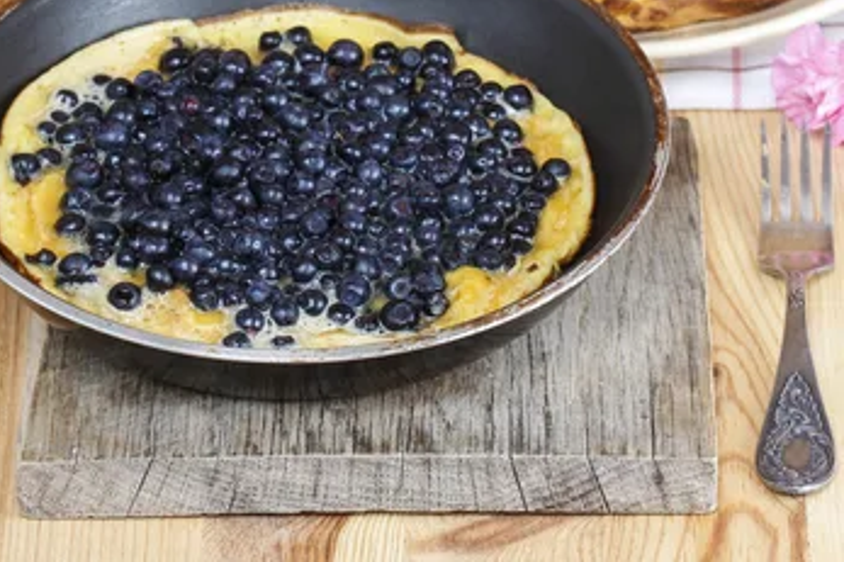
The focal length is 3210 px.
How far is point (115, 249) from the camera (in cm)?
96.2
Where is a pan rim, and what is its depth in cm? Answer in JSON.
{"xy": [297, 353], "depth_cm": 89.6}
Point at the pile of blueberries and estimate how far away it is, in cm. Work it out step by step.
Pixel: (295, 183)
Edges: (23, 183), (567, 173)
Apparent span = √((567 − 23)² + (183 − 173)²) = 544 px
Real span ≈ 16.6 cm
Depth = focal length × real span / apparent span = 3210 × 16.6 / 544 = 98.0 cm
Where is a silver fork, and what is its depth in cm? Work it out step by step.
Pixel: (796, 373)
Edges: (786, 125), (796, 495)
Apparent span = √((796 − 786)² + (495 − 125)²) = 370 px
Real span ≈ 11.2 cm
Depth = focal length × real span / apparent span = 3210 × 11.2 / 370 = 97.2 cm
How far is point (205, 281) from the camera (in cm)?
94.1
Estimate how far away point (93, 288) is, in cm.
95.0
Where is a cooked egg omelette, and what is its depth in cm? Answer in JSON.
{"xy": [244, 32], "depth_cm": 105.8}
